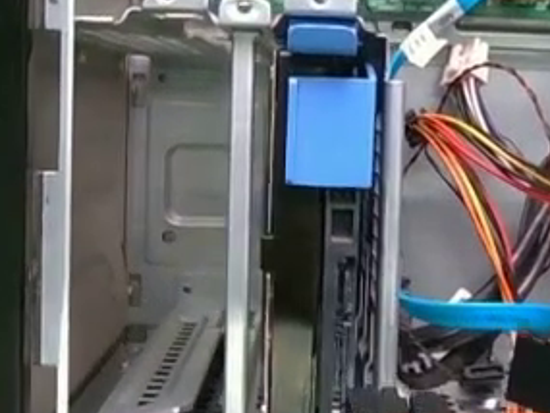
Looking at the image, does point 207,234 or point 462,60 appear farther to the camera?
point 207,234

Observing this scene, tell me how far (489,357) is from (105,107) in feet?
0.564

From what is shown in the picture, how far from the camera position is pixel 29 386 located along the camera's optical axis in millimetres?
181

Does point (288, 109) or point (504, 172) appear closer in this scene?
point (288, 109)

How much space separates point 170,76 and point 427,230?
5.23 inches

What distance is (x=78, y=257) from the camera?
10.32 inches

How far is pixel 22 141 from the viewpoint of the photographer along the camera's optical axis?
0.560 ft

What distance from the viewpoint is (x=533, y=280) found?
0.892ft

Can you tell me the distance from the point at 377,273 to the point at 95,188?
0.428 ft

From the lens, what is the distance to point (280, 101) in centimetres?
18.4

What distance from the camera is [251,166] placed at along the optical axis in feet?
0.623

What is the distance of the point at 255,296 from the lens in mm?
196

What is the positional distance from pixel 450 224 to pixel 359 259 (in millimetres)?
158

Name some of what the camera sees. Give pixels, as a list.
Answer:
- flat blue cable (518, 315)

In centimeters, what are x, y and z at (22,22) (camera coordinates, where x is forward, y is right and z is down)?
(16.7, -5.5, -4.0)

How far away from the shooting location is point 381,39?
188mm

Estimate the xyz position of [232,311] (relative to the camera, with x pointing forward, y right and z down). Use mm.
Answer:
(193, -10, 26)

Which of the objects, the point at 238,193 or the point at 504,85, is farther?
the point at 504,85
